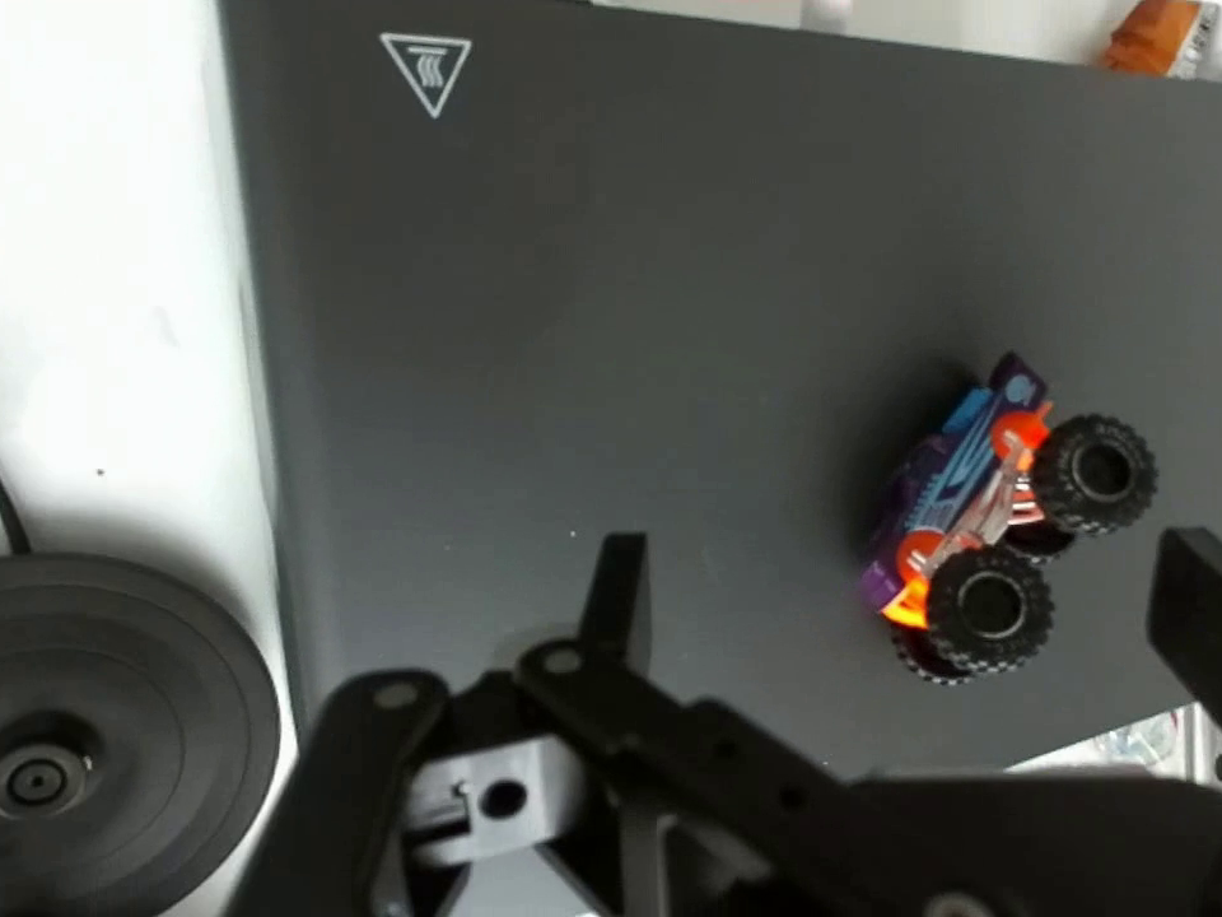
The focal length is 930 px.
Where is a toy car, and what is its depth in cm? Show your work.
Position in the image: (1008, 485)
Edges: (898, 651), (1077, 416)
Size in the image = √((1077 - 898)² + (651 - 416)²) = 295 px
Real size ≈ 7.1 cm
Distance from the camera = focal length · real size / size in the image = 930 · 7.1 / 295 = 22.4 cm
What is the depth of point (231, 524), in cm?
35.2
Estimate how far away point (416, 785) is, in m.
0.096
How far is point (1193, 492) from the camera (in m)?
0.298
